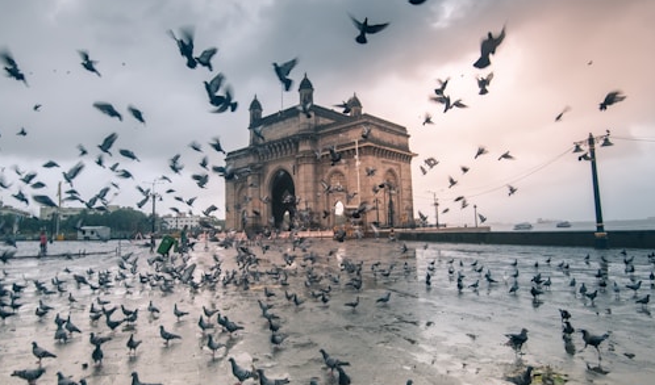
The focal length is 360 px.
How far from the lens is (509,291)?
902cm

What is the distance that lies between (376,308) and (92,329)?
5474 mm

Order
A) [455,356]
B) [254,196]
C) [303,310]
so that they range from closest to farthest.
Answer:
[455,356]
[303,310]
[254,196]

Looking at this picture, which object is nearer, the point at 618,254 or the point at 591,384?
the point at 591,384

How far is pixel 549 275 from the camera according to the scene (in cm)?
1184

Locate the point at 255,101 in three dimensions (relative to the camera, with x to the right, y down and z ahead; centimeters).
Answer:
(-1286, -1612, 6265)

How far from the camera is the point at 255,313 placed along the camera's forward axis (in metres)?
7.35

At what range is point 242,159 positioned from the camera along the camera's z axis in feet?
200

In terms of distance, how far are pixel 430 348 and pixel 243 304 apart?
4.62 meters

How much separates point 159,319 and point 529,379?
20.8 ft

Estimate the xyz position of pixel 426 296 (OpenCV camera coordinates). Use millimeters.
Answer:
(2342, 2474, 8729)

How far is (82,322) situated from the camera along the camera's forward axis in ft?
22.4

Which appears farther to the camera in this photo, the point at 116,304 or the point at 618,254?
the point at 618,254

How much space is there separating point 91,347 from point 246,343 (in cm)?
242

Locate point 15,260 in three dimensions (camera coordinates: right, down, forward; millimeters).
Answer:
(-19763, 4309, 21646)

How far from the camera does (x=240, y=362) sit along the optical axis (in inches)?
188

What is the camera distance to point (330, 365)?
3994 millimetres

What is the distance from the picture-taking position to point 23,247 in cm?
4141

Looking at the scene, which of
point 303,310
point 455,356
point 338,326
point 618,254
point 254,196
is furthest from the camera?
point 254,196

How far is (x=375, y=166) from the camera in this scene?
4594 cm

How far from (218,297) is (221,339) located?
11.8ft

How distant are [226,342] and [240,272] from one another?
8.34 meters

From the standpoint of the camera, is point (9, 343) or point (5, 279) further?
point (5, 279)
